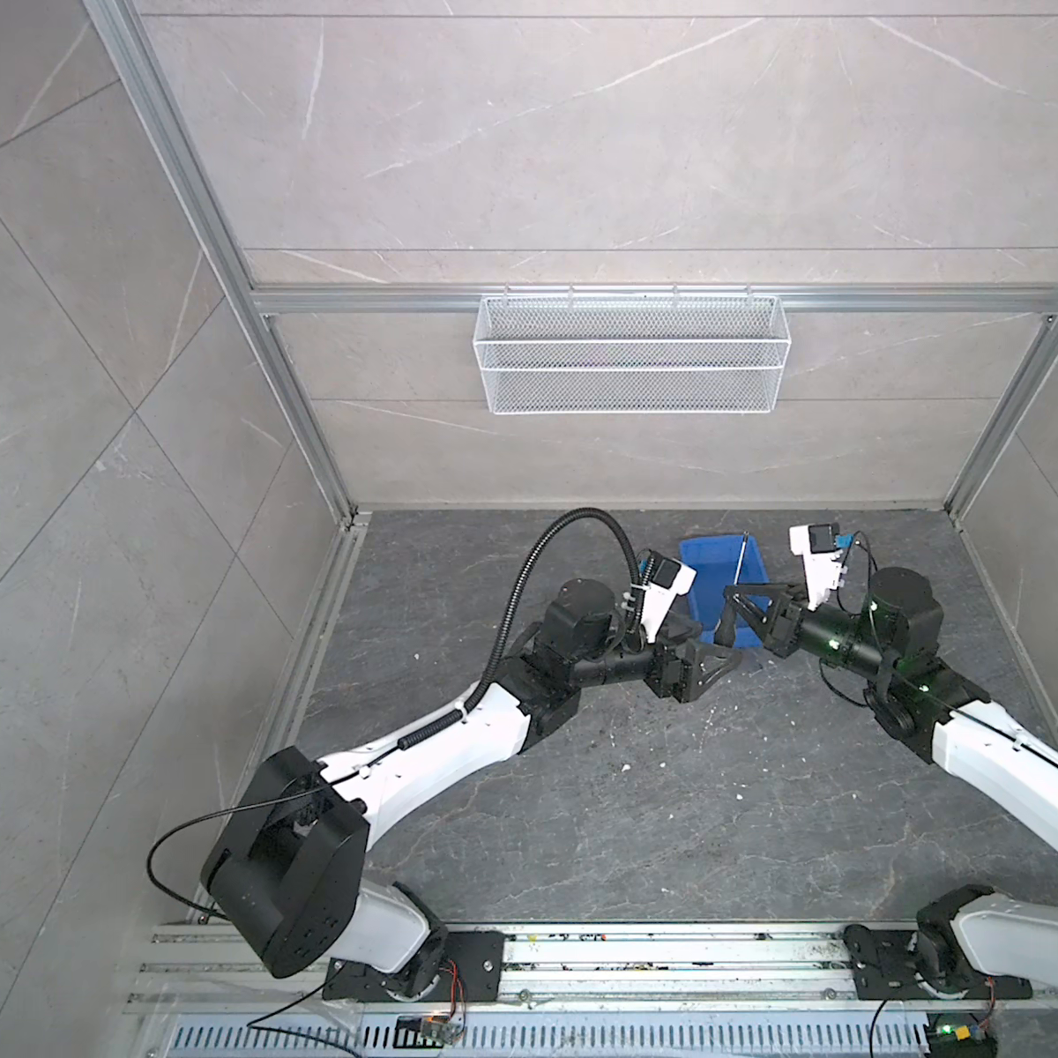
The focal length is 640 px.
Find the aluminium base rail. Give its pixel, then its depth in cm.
(510, 987), 73.8 cm
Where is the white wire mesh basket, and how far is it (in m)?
(726, 359), 0.905 m
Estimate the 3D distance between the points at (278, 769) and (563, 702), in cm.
25.1
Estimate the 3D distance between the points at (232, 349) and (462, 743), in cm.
73.5
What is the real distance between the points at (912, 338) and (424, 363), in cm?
77.4
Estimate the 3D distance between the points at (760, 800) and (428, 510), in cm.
78.8
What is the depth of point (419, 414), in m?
1.113
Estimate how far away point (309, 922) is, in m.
0.429
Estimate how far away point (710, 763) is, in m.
0.914
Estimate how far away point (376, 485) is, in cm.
123.1
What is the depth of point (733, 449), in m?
1.175
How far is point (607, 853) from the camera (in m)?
0.838
